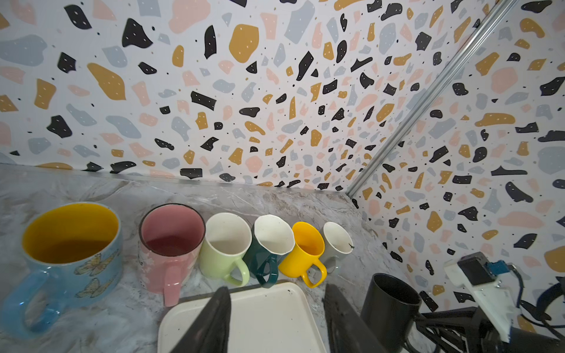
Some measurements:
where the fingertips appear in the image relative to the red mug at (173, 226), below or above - below
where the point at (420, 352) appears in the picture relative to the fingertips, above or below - below
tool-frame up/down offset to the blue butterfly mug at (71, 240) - 3.8 inches down
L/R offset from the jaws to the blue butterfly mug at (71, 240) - 11.1 inches left
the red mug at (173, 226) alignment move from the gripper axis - 6.8 inches left / 4.6 inches down
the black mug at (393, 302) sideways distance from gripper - 7.8 inches right
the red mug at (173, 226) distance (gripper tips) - 11.6 inches
